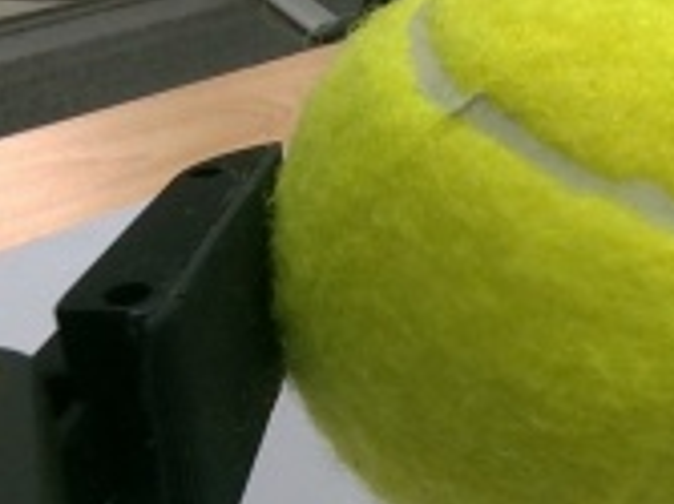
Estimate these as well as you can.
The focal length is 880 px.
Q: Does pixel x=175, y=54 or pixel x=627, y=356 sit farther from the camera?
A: Pixel x=175, y=54.
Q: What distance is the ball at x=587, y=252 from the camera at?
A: 7.2 centimetres.
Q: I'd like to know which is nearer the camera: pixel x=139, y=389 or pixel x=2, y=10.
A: Pixel x=139, y=389.
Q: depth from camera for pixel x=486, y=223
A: 7.5 centimetres.
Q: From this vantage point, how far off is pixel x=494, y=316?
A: 7.6 centimetres.
